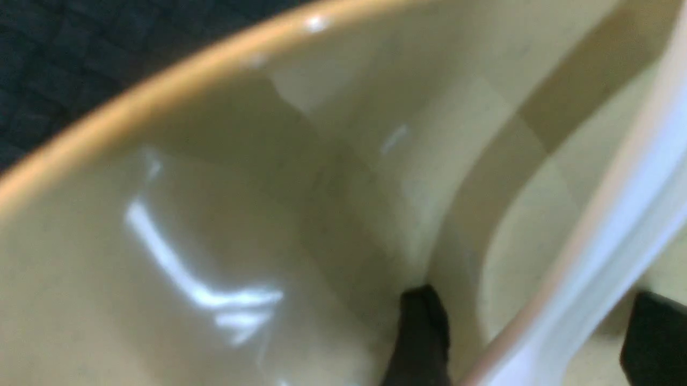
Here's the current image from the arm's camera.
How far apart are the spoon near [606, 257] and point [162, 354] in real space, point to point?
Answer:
About 12.0 centimetres.
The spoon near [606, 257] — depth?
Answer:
Depth: 13.2 centimetres.
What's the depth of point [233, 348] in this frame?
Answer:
Estimated at 13.1 centimetres.
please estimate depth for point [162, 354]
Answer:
I'd say 12.8 centimetres.
